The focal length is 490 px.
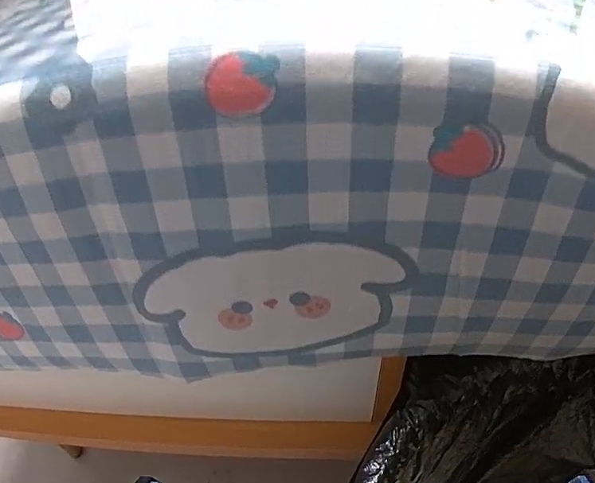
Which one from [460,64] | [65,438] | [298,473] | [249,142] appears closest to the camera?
[460,64]

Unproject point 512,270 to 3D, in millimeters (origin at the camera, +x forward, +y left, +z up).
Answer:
(199, -93, -10)

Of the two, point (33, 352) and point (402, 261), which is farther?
point (33, 352)

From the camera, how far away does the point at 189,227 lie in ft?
0.629

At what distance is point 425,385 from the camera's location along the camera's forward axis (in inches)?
11.06

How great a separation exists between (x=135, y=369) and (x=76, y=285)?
0.069 m

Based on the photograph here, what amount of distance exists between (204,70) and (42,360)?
0.679 feet

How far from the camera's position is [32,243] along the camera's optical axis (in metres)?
0.199

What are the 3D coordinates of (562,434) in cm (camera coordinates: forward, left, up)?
(28.9, -18.6, -13.0)

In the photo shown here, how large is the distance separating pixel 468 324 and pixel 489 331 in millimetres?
14

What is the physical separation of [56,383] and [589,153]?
382 mm

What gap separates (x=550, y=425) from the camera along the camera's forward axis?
29.1cm

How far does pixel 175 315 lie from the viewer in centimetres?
22.8

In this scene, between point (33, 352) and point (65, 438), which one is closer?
point (33, 352)

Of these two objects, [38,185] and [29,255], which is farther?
[29,255]

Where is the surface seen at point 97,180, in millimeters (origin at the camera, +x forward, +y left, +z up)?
(177, 76, 26)

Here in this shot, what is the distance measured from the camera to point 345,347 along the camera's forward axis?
24.6 centimetres

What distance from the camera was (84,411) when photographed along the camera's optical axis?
378 millimetres

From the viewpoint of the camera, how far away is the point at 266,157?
16.9 centimetres

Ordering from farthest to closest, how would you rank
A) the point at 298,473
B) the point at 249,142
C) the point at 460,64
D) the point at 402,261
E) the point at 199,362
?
1. the point at 298,473
2. the point at 199,362
3. the point at 402,261
4. the point at 249,142
5. the point at 460,64

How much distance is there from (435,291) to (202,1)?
17.0cm

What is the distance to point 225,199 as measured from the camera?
18.3cm

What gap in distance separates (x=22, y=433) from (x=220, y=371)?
26.4 cm
